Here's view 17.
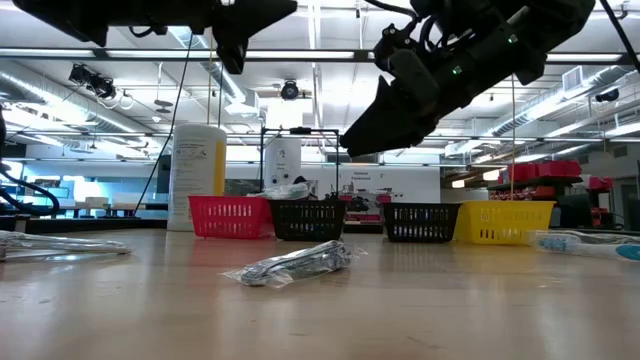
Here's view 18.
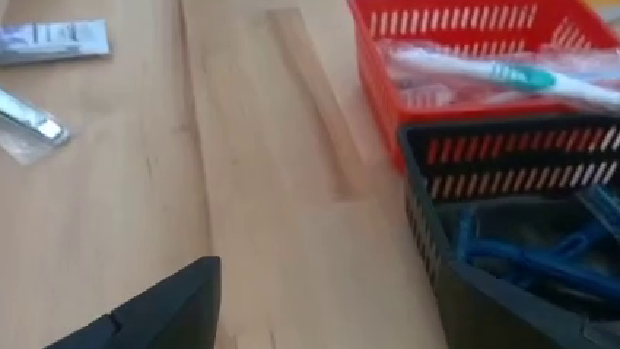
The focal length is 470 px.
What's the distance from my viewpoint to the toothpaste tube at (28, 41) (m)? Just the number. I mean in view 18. 0.318
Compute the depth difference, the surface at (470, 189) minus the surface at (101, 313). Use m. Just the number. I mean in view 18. 0.044
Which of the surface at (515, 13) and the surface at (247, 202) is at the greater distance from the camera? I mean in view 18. surface at (515, 13)
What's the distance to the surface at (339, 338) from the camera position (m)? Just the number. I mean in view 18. 0.212
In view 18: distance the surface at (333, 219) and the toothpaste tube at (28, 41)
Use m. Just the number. 0.241
